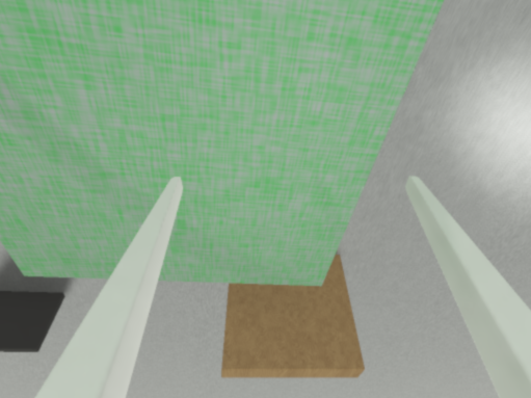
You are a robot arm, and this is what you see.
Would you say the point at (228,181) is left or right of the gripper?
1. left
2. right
1
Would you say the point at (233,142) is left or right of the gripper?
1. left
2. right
1
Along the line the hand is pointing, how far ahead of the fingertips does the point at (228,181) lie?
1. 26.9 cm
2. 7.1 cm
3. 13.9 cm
1
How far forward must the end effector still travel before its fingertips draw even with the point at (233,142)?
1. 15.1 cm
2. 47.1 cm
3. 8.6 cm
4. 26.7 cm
4
